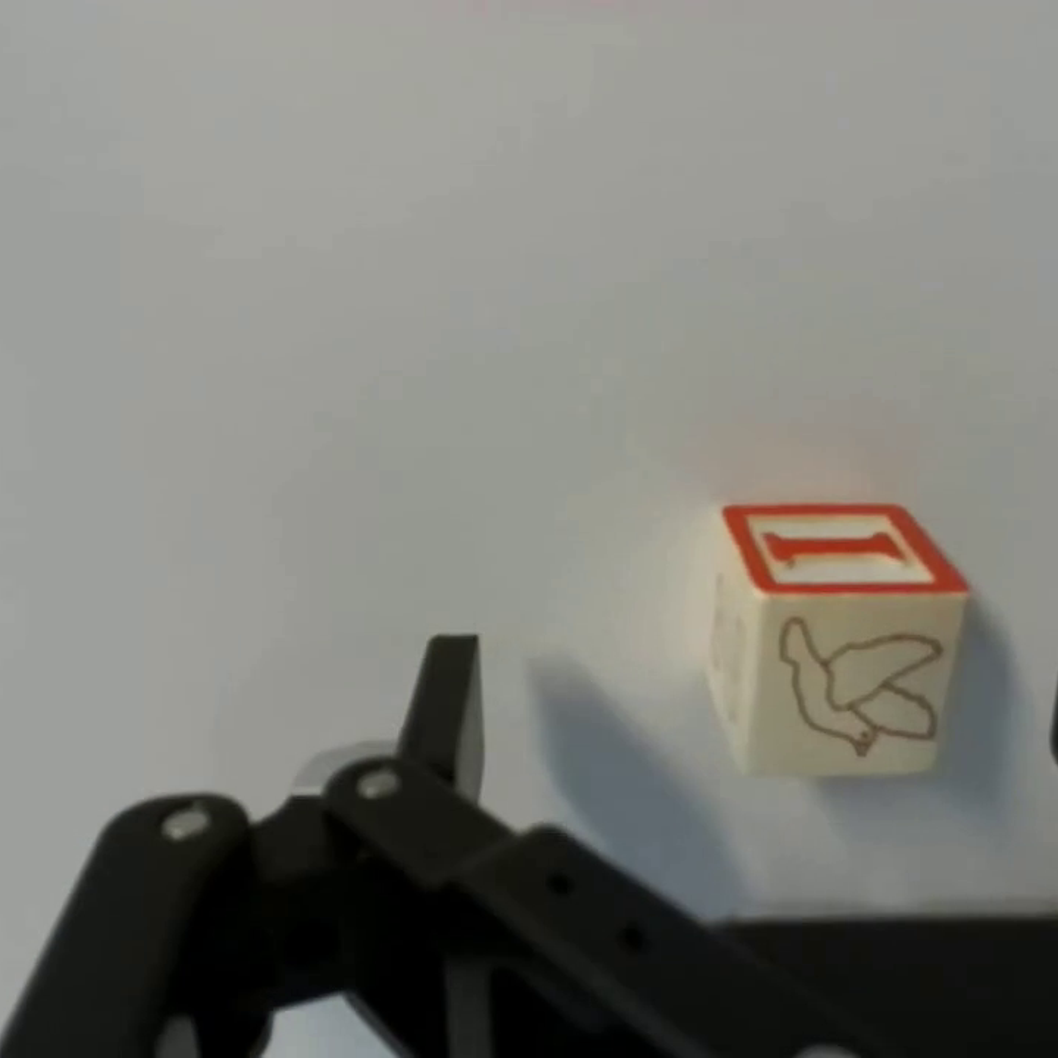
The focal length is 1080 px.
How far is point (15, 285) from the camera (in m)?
0.14
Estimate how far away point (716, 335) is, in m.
0.15
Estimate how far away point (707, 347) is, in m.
0.15
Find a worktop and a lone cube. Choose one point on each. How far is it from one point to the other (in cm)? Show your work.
Worktop: pixel (69, 368), depth ≈ 15.0 cm
Lone cube: pixel (854, 678), depth ≈ 14.4 cm
Offset in the image plane ≈ 11.6 cm
Depth offset = 15.0 − 14.4 = 0.6 cm
Straight-line distance = √(offset in the image plane² + depth offset²) = √(11.6² + 0.6²) = 11.6 cm
